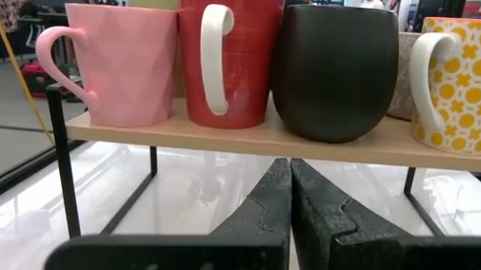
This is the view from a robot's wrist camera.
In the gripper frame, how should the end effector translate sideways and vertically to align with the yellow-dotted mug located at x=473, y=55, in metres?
Right 0.151 meters, then up 0.025 meters
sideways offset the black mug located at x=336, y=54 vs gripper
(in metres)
Right 0.045 meters
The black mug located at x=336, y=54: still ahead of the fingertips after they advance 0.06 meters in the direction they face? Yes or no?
Yes
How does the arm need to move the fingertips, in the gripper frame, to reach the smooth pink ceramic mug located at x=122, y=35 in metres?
Left 0.121 meters, then up 0.038 meters, then forward 0.157 meters
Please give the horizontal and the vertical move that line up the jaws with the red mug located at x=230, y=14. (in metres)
Left 0.035 meters, then up 0.054 meters
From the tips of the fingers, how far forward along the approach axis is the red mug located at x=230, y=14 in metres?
0.159 meters
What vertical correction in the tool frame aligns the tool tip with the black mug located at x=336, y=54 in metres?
Up 0.026 meters
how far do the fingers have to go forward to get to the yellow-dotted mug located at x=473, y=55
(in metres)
0.140 meters
